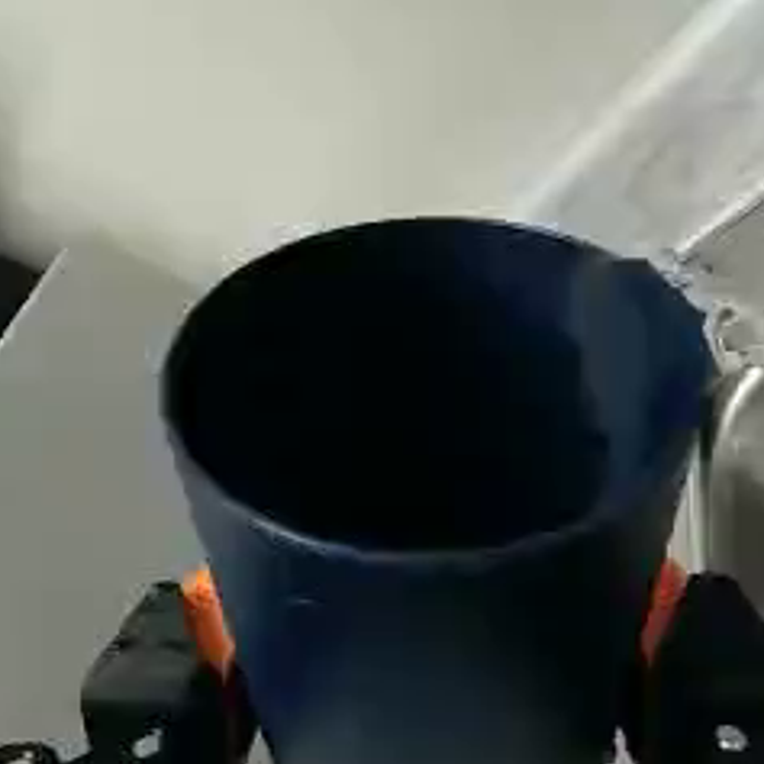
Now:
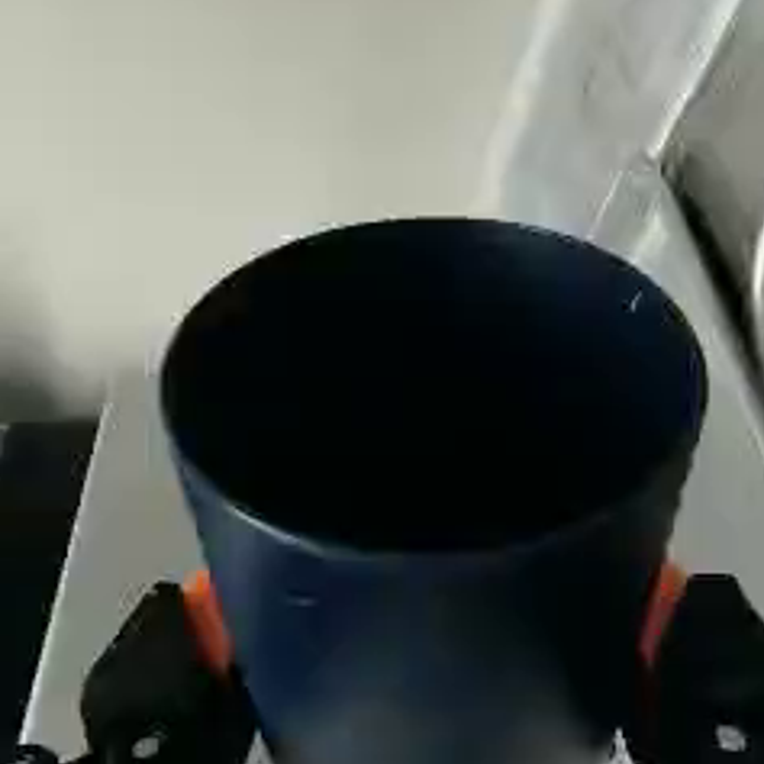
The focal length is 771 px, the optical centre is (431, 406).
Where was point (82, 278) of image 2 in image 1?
[81, 121]
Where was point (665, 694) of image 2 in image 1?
on the gripper
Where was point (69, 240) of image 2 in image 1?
[87, 78]
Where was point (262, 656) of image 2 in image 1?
on the gripper
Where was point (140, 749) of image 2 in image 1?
on the gripper
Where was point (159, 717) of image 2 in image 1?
on the gripper
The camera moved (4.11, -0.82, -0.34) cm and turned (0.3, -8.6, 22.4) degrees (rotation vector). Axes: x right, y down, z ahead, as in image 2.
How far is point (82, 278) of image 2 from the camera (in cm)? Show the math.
In image 1: (81, 121)
Lens distortion: small
Without the rotation = (81, 121) rotated by (-0.3, 8.6, -22.4) degrees = (136, 266)
Shift in x = 136 − 82 = 54 px
Pixels from centre = 136 − 431 = -295 px
Depth = (focal length × move right − pixels from centre × move ahead) / shift = (771 × 4.11 − (-295) × (-0.34)) / 54 = (3168.81 − 100.3) / 54 = 3068.51 / 54 = 56.8 cm
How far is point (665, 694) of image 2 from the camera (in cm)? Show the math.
In image 1: it moves with the camera, so can't triangulate
Depth ≈ 12.9 cm
